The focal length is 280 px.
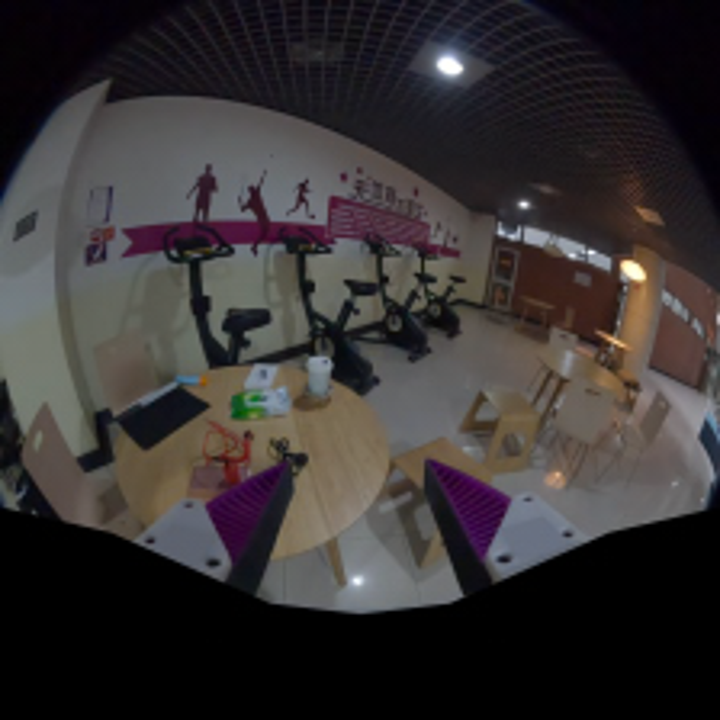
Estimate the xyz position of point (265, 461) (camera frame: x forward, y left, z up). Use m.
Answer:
(0.703, 0.260, -0.279)

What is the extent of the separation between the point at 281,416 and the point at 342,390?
0.934 ft

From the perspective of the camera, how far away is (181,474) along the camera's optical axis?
1.915ft

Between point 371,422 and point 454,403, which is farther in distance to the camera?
point 454,403

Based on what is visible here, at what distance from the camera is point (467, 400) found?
2.734 meters

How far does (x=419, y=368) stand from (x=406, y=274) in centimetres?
212.1

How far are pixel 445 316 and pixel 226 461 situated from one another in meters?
4.485

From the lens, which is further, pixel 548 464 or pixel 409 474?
pixel 548 464

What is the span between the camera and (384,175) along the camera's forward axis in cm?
333.8

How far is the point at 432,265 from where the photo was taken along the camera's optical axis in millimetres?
5444

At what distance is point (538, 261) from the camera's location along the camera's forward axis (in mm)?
6201

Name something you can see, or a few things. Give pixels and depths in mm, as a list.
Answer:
- round wooden table [200, 451]: 680 mm

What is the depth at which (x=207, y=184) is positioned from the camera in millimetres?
1702

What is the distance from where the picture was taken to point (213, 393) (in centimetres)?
95.3

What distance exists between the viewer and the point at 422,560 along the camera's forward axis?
1.163 metres

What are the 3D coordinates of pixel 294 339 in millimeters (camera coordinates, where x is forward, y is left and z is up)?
(3166, 760, 229)

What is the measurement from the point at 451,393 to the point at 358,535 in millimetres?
1889

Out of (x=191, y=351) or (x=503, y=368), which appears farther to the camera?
(x=503, y=368)
